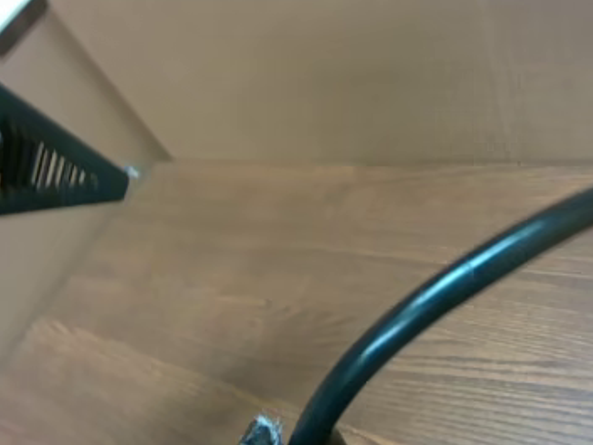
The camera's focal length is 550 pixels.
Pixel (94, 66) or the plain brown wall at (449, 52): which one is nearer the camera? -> the plain brown wall at (449, 52)
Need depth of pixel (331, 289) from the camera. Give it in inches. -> ~27.0 in
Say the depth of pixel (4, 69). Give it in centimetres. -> ~90.2 cm
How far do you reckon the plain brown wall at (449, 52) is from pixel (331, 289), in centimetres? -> ~31.0 cm
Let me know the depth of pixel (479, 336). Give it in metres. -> ~0.547 m
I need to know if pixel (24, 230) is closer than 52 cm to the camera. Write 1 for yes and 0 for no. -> 0
